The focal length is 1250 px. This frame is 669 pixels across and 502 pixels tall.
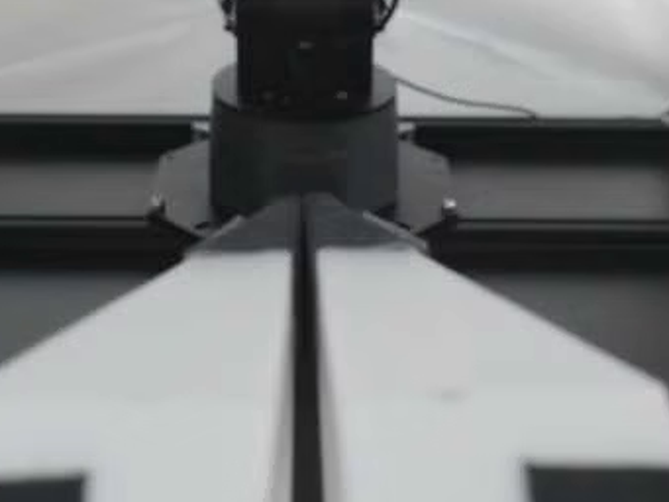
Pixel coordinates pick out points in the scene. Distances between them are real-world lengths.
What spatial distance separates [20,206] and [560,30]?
425mm

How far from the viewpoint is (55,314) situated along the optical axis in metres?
0.728

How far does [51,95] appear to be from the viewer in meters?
0.977

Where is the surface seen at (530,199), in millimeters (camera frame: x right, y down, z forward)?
(133, -36, 854)

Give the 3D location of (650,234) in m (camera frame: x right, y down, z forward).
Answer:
(0.198, -0.011, 0.788)

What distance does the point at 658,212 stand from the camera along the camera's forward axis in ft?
2.755

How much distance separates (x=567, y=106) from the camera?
0.984 m

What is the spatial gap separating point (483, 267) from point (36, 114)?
0.372 meters

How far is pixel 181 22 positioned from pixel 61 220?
0.761 feet

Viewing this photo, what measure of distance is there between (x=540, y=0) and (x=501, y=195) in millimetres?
180

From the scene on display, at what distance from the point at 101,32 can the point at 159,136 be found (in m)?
0.101

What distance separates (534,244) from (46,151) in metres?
0.367

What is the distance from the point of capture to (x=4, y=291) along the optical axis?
0.749 m

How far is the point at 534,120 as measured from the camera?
0.926 metres

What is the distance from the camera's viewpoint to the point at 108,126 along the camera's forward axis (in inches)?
36.28

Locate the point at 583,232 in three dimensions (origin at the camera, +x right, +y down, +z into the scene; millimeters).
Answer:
(156, -12, 788)

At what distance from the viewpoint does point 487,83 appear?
0.979 metres

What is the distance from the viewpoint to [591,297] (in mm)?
745
